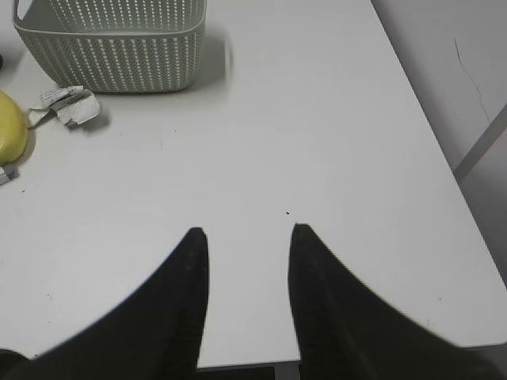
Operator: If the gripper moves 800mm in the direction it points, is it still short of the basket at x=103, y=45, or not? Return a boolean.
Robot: false
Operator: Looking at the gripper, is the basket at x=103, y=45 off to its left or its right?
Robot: Going by the photo, left.
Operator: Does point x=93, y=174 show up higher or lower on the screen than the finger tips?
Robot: Point x=93, y=174 is higher in the 2D image.
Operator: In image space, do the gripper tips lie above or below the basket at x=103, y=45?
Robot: The gripper tips appear below the basket at x=103, y=45 in the image.
